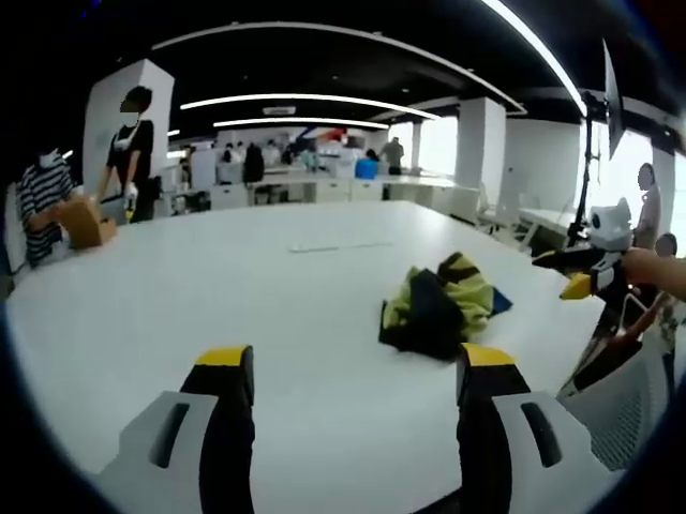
Estimate how far from the lens the white worktop at column 214, row 289 is.

That's 39.5 cm.

Estimate how far from the lens pixel column 393, row 131 is.

That's 570.1 cm.

Estimate how far from the lens pixel column 315, row 320 is.

That's 34.4 cm.

Estimate how far from the lens pixel column 357, row 137 is.

That's 560.2 cm.

Estimate how far from the lens pixel column 387, row 208 is.

That's 109.9 cm.

